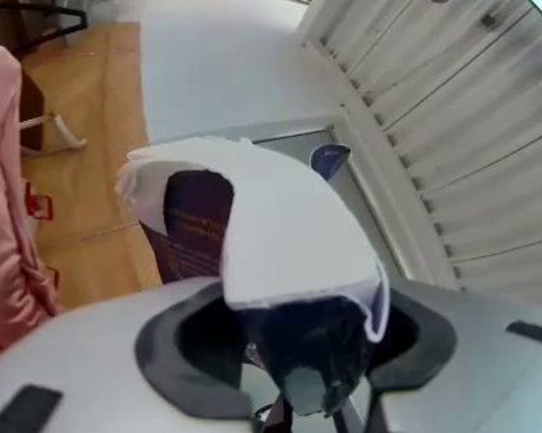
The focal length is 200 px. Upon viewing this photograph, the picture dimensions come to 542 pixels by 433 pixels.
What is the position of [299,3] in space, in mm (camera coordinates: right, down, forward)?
(366, -3369, 2153)

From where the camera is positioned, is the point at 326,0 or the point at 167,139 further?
the point at 326,0

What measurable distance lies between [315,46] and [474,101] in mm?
1664

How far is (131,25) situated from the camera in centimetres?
97.8

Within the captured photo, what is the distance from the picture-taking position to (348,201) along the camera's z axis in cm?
162.7

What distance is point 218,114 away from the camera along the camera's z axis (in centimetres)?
118.8

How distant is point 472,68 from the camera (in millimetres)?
762

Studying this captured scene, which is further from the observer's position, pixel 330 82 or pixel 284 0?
pixel 284 0

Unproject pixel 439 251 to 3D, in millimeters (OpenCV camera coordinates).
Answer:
(1477, 390, 1517)

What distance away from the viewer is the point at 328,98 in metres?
1.632

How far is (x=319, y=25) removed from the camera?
150.8 cm

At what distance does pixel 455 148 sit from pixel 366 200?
0.866m

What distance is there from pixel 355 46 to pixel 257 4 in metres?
1.438

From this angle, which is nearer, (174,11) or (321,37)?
(174,11)

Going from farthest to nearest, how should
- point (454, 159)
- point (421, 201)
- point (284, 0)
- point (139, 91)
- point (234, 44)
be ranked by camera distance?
point (284, 0)
point (421, 201)
point (234, 44)
point (454, 159)
point (139, 91)

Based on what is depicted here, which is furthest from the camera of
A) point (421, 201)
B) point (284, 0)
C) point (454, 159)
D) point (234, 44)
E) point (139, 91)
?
point (284, 0)

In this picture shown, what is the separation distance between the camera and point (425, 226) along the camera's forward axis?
1535 millimetres

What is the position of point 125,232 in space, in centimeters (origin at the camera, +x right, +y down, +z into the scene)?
(-63.8, 9.5, 83.8)

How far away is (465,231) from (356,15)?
225.9cm

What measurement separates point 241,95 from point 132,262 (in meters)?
1.211

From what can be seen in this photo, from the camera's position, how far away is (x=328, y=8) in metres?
1.307

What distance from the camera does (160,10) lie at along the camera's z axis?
3.897 ft

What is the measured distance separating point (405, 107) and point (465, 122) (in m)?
0.517
